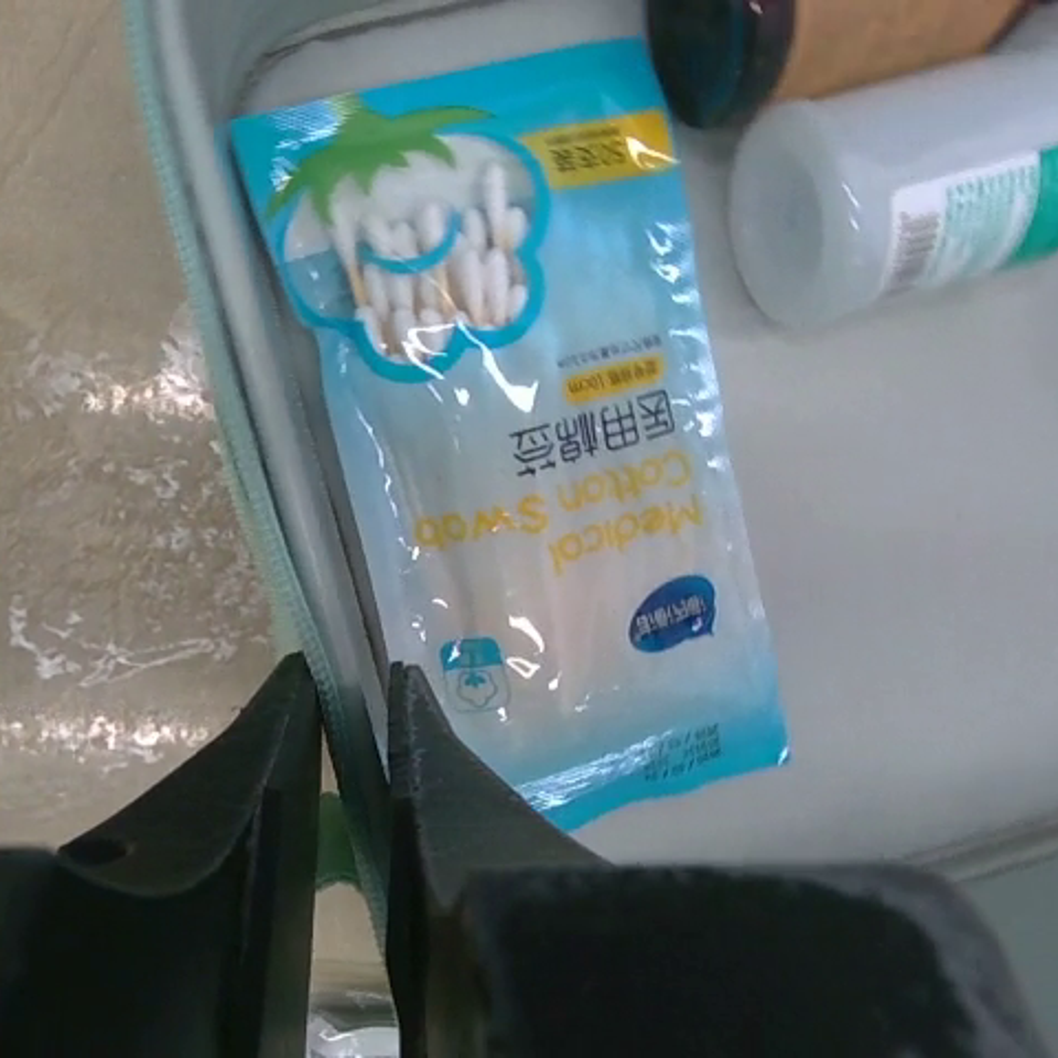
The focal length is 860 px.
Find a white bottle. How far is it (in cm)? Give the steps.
Pixel: (951, 175)
Opposite edges: (899, 80), (948, 284)
Apparent span = sqrt((948 - 899)^2 + (284 - 80)^2) = 210 px
Physical span ≈ 4.1 cm
Distance = focal length * physical span / apparent span = 860 * 4.1 / 210 = 16.8 cm
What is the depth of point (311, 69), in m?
0.190
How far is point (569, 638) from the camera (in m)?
0.193
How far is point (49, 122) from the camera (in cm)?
19.6
